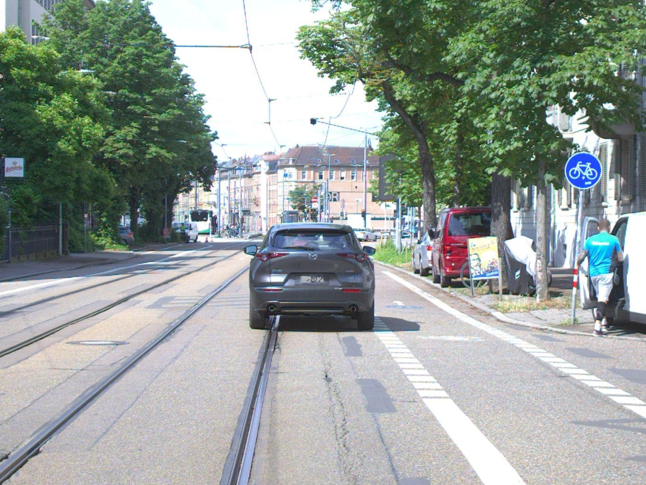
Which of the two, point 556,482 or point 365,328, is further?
point 365,328

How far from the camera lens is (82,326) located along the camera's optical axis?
75.6ft

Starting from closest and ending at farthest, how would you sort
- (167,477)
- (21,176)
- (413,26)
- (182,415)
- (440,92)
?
(167,477)
(182,415)
(413,26)
(440,92)
(21,176)

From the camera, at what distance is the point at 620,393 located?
14775 millimetres

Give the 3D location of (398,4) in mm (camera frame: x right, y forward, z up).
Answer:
(1579, 33701, 4946)

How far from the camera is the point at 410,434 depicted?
459 inches

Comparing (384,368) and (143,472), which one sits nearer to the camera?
(143,472)

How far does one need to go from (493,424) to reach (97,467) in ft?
11.5

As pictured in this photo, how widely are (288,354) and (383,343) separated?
227 centimetres

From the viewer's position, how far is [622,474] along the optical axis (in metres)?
9.90

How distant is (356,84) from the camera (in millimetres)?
54984

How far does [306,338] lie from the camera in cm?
2086

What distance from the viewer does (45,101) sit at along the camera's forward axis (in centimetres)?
7042

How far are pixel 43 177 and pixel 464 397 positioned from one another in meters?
55.9

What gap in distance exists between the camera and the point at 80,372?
1603 cm

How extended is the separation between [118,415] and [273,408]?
1.34 meters

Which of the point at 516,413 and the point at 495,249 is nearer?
the point at 516,413

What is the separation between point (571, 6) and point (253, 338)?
11926mm

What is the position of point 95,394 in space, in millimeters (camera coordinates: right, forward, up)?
(-1998, 14087, -1321)

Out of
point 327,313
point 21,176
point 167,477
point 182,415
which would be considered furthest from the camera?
point 21,176

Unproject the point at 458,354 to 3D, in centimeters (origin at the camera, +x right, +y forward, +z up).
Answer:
(157, 1864, -130)

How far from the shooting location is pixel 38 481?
9.48m

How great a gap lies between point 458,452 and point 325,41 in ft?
141
